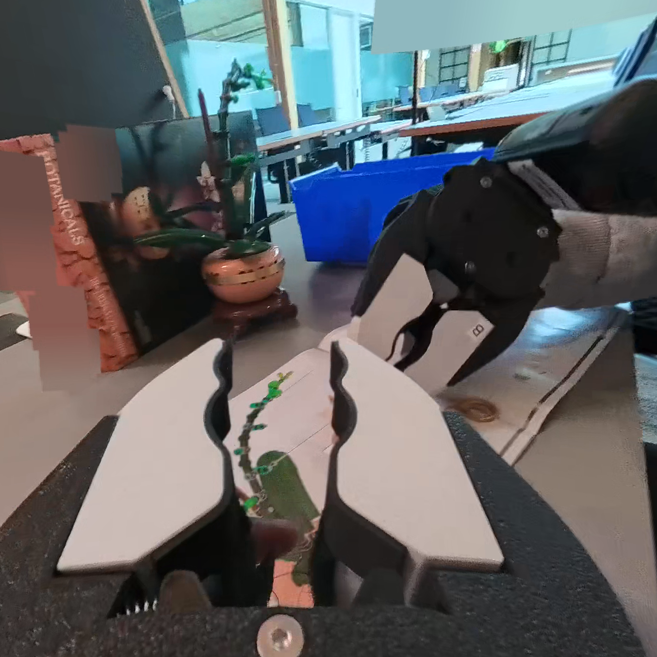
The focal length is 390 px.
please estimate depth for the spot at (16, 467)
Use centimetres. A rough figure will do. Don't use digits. twenty-three centimetres
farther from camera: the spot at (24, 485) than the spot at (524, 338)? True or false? false
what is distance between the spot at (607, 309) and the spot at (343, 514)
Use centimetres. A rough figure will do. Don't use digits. thirty-eight centimetres
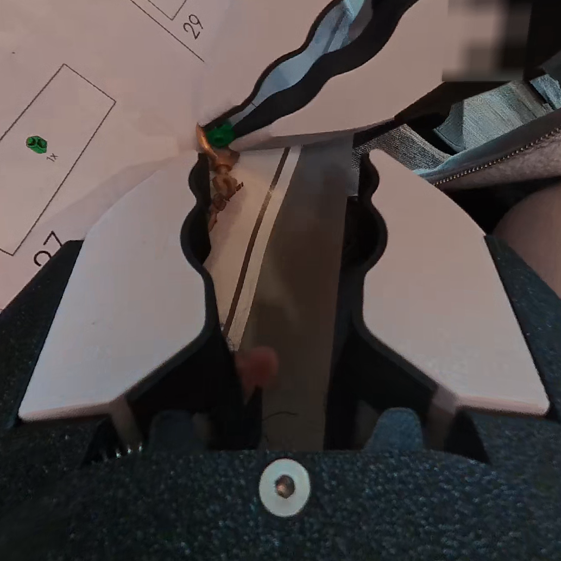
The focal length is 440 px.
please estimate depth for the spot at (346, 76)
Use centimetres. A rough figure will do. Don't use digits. twelve centimetres
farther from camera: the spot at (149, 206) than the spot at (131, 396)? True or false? true
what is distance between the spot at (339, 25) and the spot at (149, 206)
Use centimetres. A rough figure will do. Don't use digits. fifteen centimetres
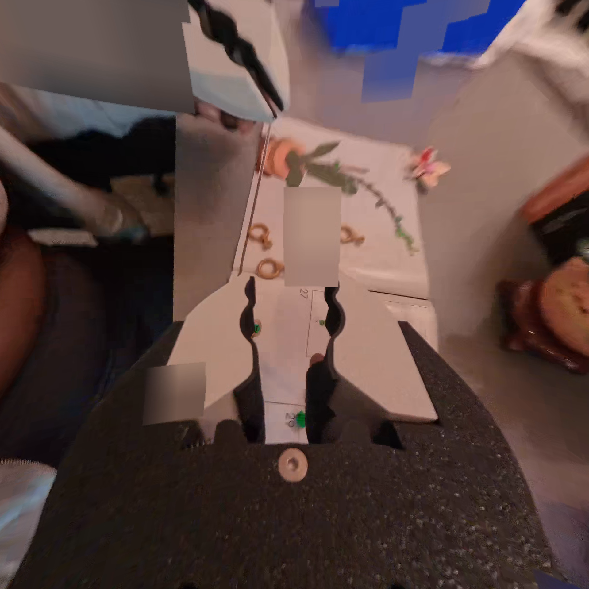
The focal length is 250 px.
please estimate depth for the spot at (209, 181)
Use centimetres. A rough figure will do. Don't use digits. twenty-five centimetres
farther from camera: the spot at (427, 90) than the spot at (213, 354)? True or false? true
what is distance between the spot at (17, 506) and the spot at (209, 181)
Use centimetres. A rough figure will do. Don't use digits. twenty-nine centimetres
